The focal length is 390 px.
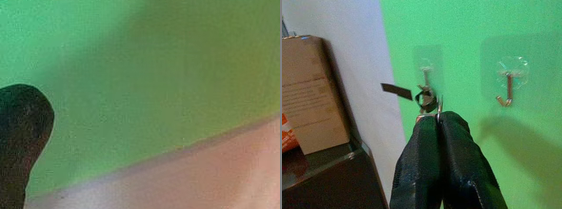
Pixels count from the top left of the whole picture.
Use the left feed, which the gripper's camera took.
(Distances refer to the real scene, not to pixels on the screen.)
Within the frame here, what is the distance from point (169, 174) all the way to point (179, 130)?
0.214 feet

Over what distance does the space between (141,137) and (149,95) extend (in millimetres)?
52

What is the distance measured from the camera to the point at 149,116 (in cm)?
39.7

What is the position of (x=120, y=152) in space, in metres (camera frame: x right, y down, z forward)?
(-0.020, 0.049, 0.407)

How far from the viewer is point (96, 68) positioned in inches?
13.19

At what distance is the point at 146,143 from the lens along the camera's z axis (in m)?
0.417

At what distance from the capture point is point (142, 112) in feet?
1.274

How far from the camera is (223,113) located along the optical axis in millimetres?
446

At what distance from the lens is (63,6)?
0.289 metres

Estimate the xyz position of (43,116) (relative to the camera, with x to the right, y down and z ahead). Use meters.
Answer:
(-0.024, 0.003, 0.098)

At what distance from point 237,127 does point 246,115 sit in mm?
19

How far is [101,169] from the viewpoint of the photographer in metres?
0.409

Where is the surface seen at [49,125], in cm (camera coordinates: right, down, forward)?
(-2.4, 0.6, 10.4)

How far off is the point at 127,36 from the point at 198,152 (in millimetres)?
196

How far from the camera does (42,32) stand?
0.294 m

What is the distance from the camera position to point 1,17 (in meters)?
0.273

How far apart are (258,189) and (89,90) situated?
35.5 centimetres

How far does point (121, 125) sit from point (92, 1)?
5.33 inches
